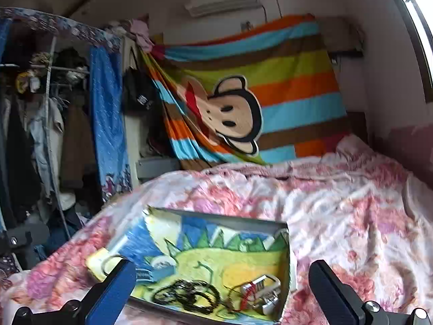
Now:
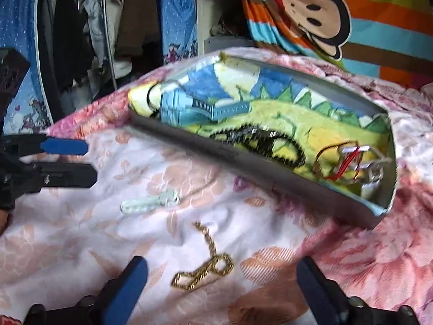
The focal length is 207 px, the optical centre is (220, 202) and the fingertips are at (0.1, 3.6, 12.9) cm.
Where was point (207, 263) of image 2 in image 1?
out of view
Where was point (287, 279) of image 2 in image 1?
out of view
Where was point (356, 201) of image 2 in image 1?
out of view
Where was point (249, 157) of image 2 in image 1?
[180, 313]
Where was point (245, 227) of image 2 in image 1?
out of view
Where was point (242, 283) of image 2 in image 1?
out of view
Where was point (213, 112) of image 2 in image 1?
[151, 276]
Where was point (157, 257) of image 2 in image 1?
out of view
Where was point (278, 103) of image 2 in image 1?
[198, 251]
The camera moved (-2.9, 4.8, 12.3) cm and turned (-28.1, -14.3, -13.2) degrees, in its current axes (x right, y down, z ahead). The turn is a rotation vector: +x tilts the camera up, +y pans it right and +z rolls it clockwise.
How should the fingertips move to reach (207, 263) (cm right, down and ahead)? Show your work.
Match in image 1: out of view, so can't triangulate
Estimated depth ≈ 15.7 cm
Right of the camera ≈ -1.0 cm
Down from the camera ≈ 4.8 cm
Offset = (right, down, depth) − fingertips = (-1.0, 4.8, 15.7) − (0.1, 3.6, 12.9) = (-1.1, 1.2, 2.8) cm
If I closed now, would that point be between the fingertips? no
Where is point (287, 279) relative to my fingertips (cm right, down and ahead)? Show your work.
Match in image 1: out of view, so can't triangulate
Estimated depth ≈ 13.9 cm
Right of the camera ≈ 4.9 cm
Down from the camera ≈ 5.7 cm
Offset = (right, down, depth) − fingertips = (4.9, 5.7, 13.9) − (0.1, 3.6, 12.9) = (4.8, 2.1, 1.0) cm
If I closed now, would that point be between the fingertips? no
